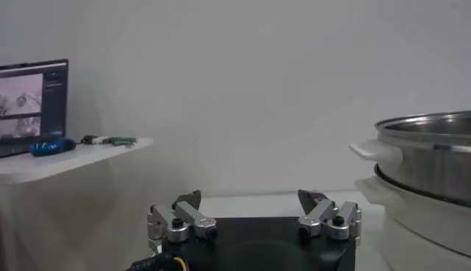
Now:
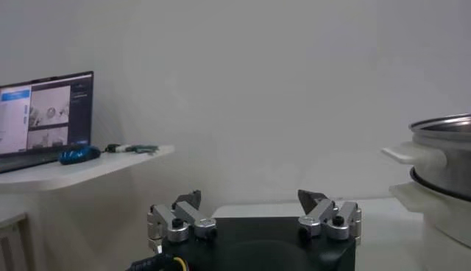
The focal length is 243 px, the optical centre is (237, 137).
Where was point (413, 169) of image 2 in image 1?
[377, 165]
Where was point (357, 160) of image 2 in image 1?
[331, 155]
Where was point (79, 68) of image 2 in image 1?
[53, 56]
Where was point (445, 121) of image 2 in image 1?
[406, 120]
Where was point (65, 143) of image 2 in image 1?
[37, 133]
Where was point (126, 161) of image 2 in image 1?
[103, 153]
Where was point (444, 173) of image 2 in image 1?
[401, 169]
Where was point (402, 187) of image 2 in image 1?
[367, 181]
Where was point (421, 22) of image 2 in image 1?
[393, 26]
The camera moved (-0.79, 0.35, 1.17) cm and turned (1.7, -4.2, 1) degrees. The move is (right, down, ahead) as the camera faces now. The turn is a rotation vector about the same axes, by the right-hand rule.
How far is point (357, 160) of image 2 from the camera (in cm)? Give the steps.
Same point in image 1: (331, 155)
Lens distortion: small
Without the rotation = (331, 155) rotated by (-1.7, 4.2, -1) degrees = (353, 161)
Parallax in x = 353 - 357 = -4 px, too small to triangulate
Depth ~ 67.0 cm
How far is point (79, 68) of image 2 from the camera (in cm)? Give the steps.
Same point in image 1: (53, 56)
Lens distortion: small
Without the rotation = (53, 56) rotated by (-1.7, 4.2, -1) degrees = (80, 71)
Parallax in y = 71 - 68 = 3 px, too small to triangulate
Depth ~ 85.5 cm
